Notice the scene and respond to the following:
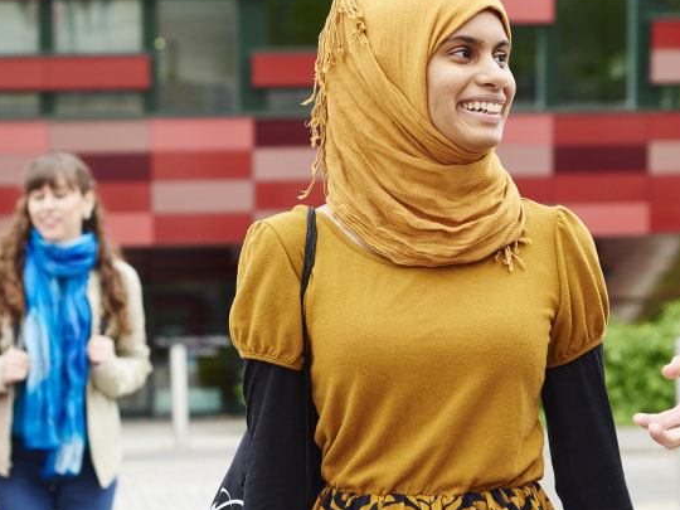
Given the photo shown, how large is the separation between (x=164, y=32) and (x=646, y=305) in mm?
9817

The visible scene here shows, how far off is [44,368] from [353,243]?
120 inches

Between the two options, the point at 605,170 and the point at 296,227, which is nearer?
the point at 296,227

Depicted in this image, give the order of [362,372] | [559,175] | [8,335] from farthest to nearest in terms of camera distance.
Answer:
1. [559,175]
2. [8,335]
3. [362,372]

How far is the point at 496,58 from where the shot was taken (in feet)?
9.15

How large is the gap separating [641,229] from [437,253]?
20978mm

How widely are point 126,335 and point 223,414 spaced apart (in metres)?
18.5

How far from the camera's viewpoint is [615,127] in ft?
75.7

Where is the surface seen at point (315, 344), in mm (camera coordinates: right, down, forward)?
(-44, 159, 2771)

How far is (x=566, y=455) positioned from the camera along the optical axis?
2.88 metres

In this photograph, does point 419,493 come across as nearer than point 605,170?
Yes

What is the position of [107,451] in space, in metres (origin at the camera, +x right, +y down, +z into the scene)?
(-0.84, 0.71, 5.64)

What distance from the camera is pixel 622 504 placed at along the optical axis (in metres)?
2.86

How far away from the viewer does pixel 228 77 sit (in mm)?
23121

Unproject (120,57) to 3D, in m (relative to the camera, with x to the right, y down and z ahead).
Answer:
(-3.20, -2.88, 22.68)

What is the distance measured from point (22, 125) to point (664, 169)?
9.47 m

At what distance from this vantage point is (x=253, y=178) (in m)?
22.7

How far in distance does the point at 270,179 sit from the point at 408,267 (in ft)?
65.5

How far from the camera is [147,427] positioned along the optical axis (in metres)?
22.9

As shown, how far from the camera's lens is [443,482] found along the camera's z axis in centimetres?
274

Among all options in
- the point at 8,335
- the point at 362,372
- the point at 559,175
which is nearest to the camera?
the point at 362,372

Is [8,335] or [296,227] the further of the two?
[8,335]

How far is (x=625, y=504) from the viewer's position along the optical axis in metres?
2.86
